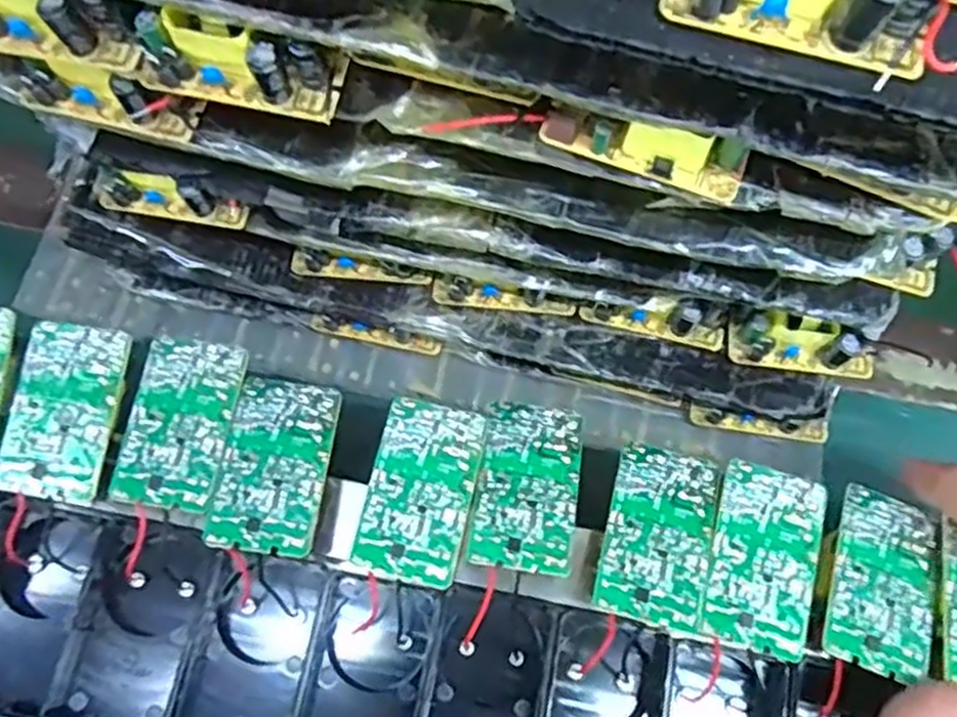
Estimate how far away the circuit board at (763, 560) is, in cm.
27.6
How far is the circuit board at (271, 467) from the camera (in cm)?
28.1
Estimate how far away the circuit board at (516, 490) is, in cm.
28.7
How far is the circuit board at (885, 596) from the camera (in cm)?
27.5
